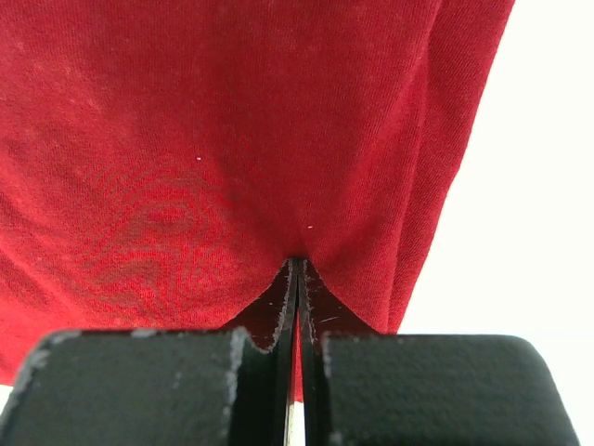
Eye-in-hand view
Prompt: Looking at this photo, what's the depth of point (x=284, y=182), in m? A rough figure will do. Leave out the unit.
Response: 0.13

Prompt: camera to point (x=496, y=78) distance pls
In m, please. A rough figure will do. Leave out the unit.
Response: 0.12

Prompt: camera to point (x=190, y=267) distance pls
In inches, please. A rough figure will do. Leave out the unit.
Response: 6

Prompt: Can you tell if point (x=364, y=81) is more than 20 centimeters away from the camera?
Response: no

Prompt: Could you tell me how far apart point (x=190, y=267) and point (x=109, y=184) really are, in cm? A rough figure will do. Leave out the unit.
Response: 4

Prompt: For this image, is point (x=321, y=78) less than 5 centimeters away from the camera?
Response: no

